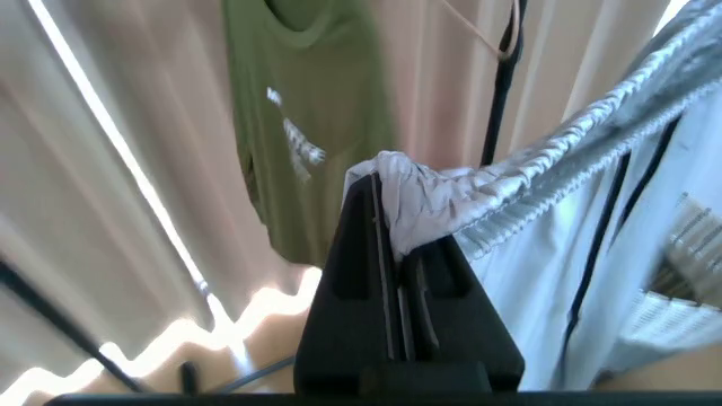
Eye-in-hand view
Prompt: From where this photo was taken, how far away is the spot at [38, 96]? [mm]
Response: 575

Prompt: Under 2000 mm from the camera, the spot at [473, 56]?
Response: yep

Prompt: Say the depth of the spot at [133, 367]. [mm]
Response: 1047

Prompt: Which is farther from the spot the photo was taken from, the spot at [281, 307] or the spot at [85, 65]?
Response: spot at [281, 307]

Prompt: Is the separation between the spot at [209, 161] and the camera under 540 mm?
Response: nope

